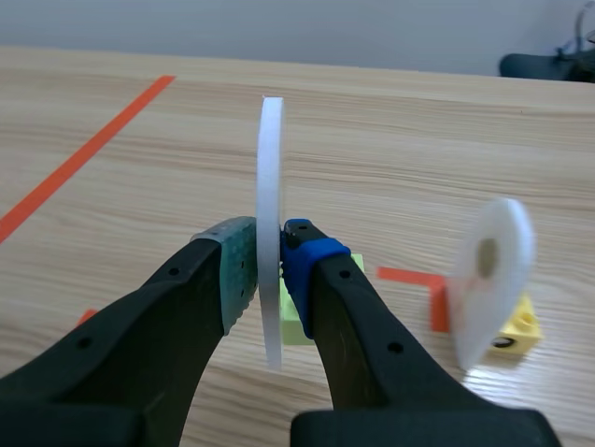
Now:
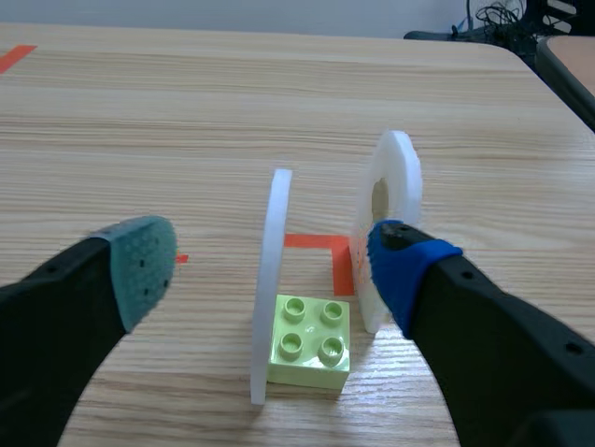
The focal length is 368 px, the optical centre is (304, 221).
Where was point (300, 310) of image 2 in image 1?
hidden
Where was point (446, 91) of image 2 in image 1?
[549, 135]
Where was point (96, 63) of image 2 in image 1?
[223, 93]
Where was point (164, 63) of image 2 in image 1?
[280, 95]
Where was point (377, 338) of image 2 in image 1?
[473, 376]
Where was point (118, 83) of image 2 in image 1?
[241, 113]
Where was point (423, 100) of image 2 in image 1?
[524, 144]
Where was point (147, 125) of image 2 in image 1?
hidden
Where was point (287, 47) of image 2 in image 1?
[390, 83]
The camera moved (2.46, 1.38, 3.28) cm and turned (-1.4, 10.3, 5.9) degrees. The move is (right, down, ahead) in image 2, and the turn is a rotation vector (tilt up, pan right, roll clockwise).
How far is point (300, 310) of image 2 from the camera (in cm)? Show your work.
In image 1: hidden, so can't triangulate
Estimated depth ≈ 15.9 cm
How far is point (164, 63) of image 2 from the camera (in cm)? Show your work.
In image 1: (280, 95)
Lens distortion: small
Without the rotation = (280, 95) rotated by (1.4, -10.3, -5.9) degrees = (198, 87)
Disparity in x = 198 - 164 = 34 px
Pixels from centre = 198 - 304 = -106 px
Depth = (focal length · move right - pixels from centre · move ahead) / disparity = (368 · 2.46 - (-106) · 3.28) / 34 = (905.28 - (-347.68)) / 34 = 1252.96 / 34 = 36.9 cm
